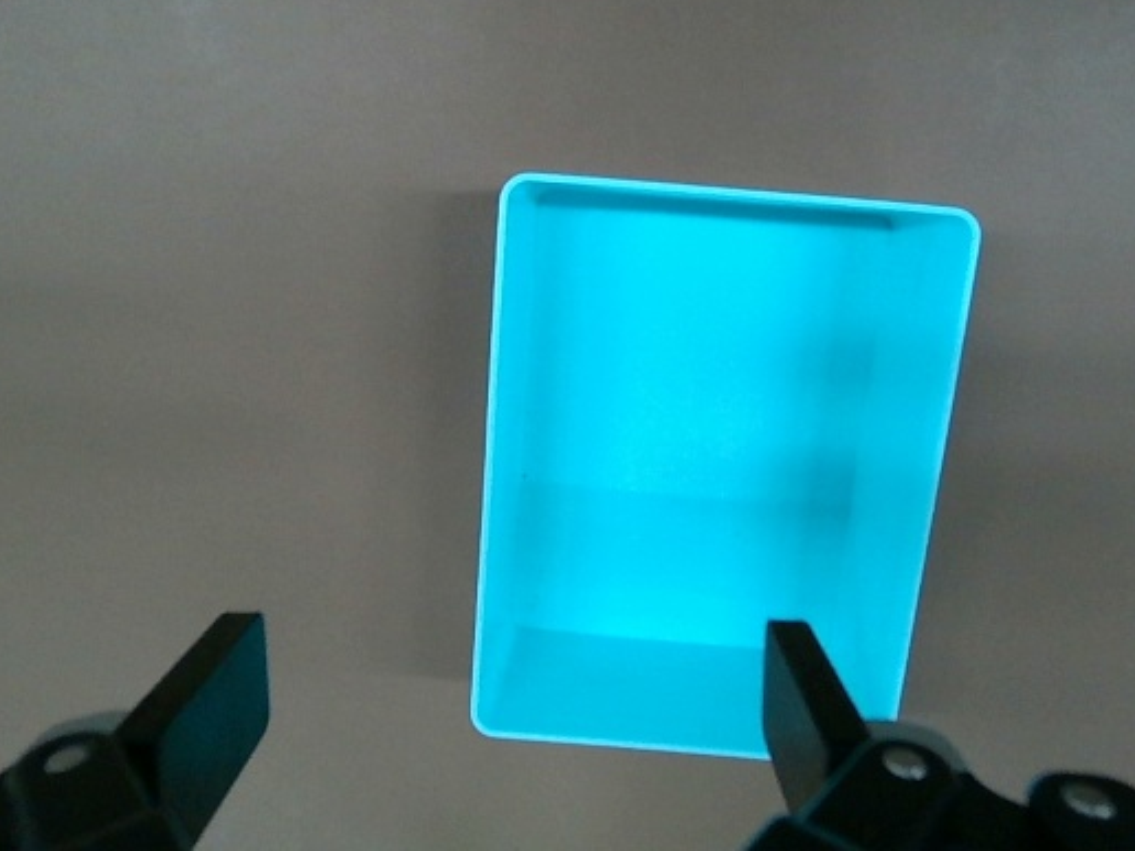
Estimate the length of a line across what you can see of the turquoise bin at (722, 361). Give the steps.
Physical size: about 32.7 cm
Edge pixels: (697, 751), (742, 190)
Size in the image = sqrt((742 - 697)^2 + (751 - 190)^2) = 563 px
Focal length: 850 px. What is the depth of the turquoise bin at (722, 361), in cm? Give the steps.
Distance = focal length * physical size / size in the image = 850 * 32.7 / 563 = 49.4 cm
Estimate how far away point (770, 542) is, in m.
0.557
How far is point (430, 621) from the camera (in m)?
0.579
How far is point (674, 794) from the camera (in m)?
0.599
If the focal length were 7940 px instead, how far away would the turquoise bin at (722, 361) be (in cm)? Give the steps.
Distance = focal length * physical size / size in the image = 7940 * 32.7 / 563 = 461.2 cm
